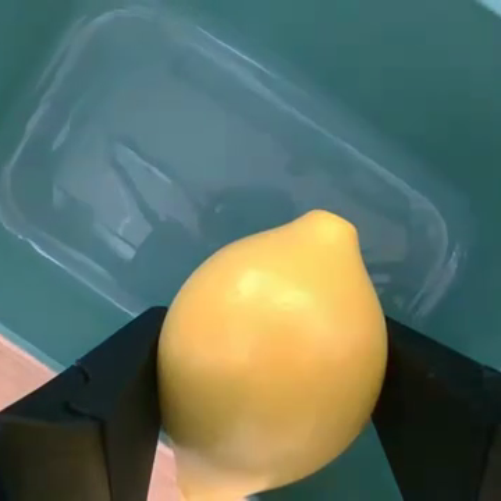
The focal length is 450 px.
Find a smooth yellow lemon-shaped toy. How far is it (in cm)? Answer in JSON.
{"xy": [273, 348], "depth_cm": 6.8}
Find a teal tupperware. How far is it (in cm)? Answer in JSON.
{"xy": [103, 134], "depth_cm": 13.0}
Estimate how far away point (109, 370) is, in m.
0.07
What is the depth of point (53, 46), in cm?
12.7
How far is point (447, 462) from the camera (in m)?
0.07
